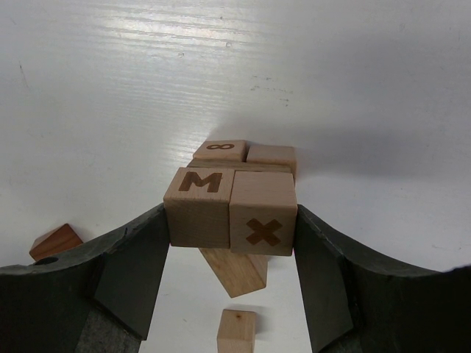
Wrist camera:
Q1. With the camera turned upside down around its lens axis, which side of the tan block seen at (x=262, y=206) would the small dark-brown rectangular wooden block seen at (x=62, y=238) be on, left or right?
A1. right

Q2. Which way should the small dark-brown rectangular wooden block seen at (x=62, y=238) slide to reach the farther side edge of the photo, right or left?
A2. right

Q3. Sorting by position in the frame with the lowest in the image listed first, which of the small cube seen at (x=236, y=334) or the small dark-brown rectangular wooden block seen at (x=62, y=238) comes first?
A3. the small cube

